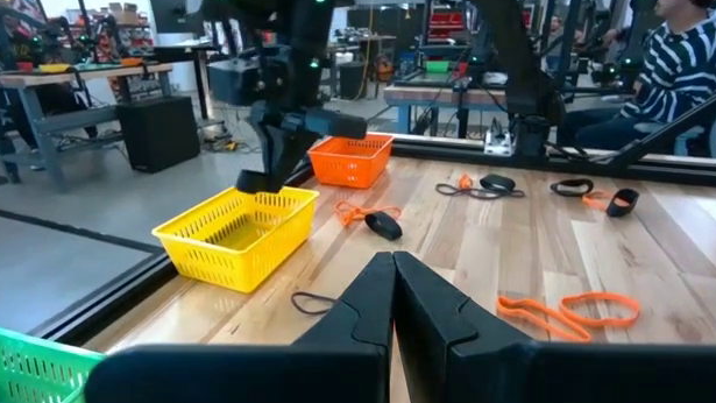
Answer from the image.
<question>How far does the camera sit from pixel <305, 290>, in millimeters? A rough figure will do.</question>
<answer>roughly 373 mm</answer>
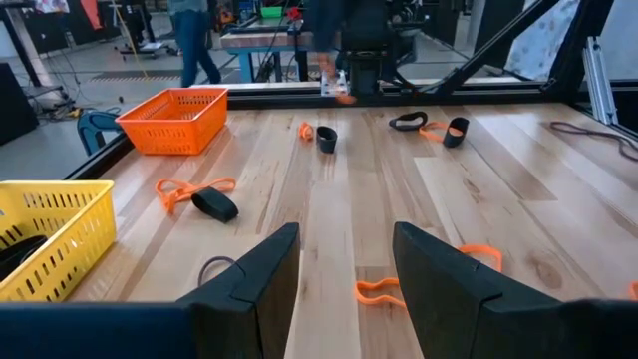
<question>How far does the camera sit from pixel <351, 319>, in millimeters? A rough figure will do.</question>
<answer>roughly 228 mm</answer>
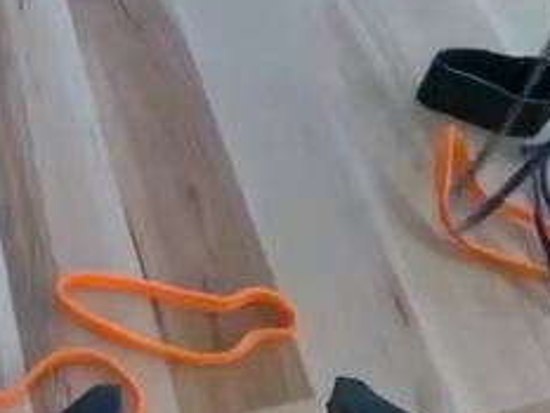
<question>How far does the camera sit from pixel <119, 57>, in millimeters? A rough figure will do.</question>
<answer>roughly 309 mm</answer>
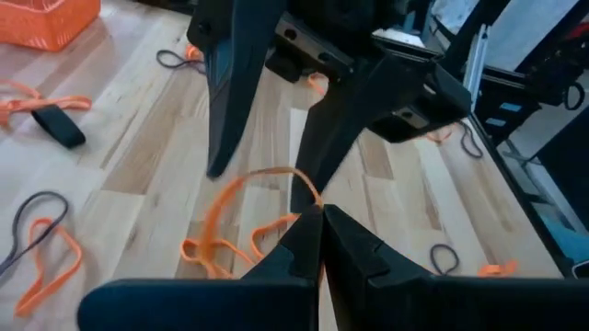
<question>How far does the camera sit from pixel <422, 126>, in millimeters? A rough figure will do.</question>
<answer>roughly 176 mm</answer>
